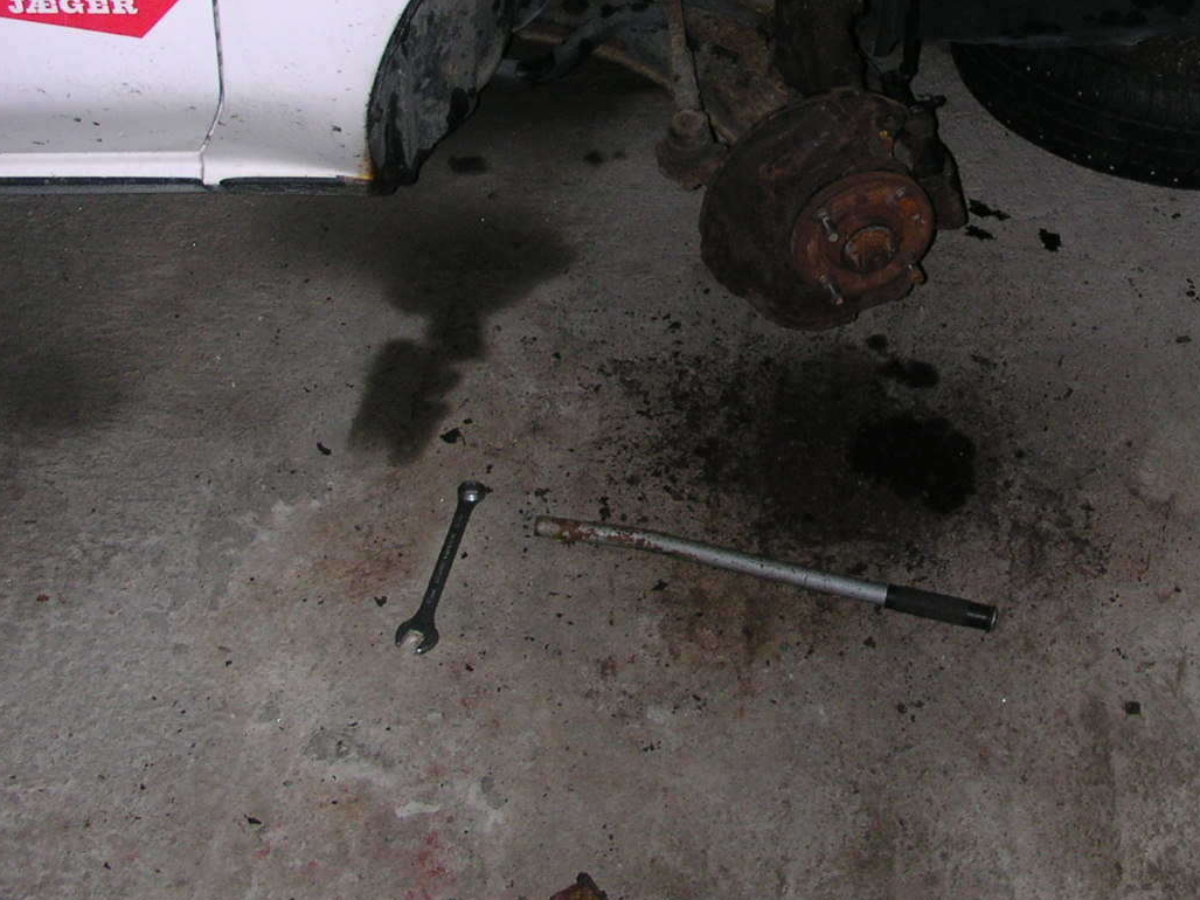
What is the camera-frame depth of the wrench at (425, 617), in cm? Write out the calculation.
Edges: (482, 483), (410, 651)
Actual span parallel to the image plane ~ 16.6 cm
Span in pixels = sqrt((482 - 410)**2 + (651 - 483)**2) = 183 px
Focal length ~ 2000 px
Depth = focal length * actual span / span in pixels = 2000 * 16.6 / 183 = 181.4 cm
